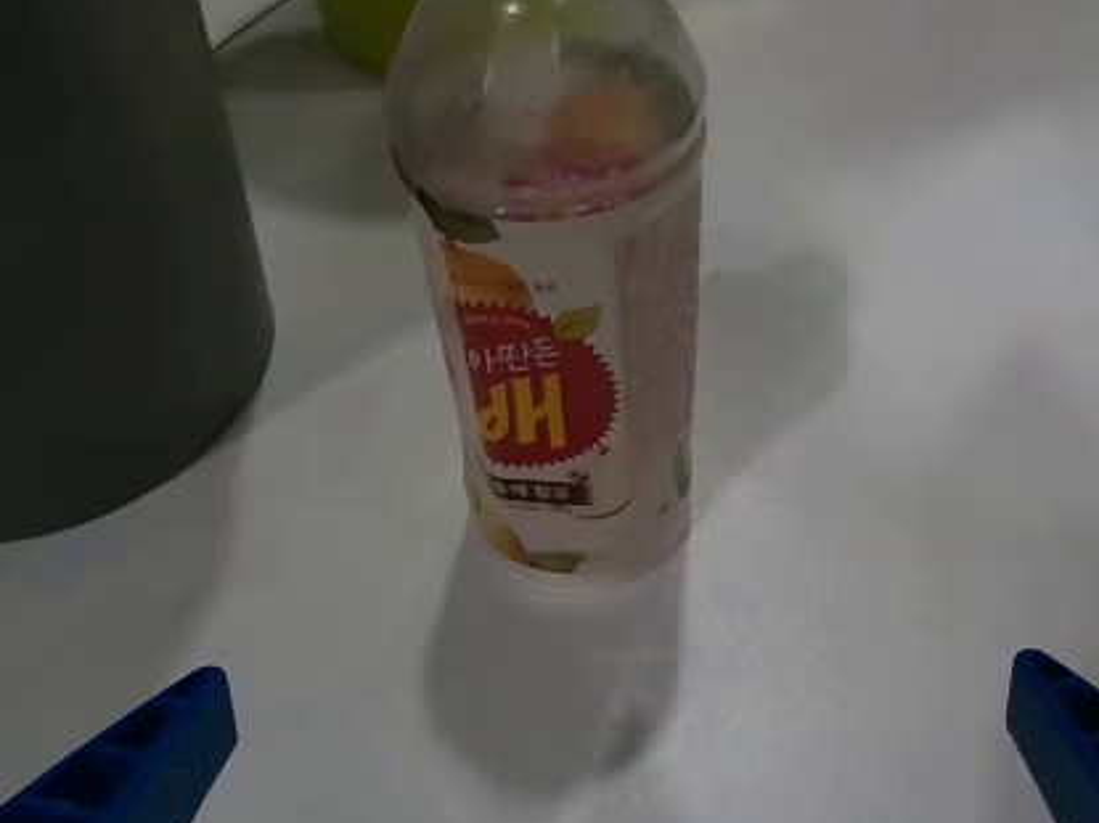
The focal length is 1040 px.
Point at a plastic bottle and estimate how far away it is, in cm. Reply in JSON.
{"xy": [546, 181], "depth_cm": 19.9}
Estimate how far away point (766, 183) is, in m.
0.431
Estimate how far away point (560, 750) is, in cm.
27.5
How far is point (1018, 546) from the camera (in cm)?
31.4
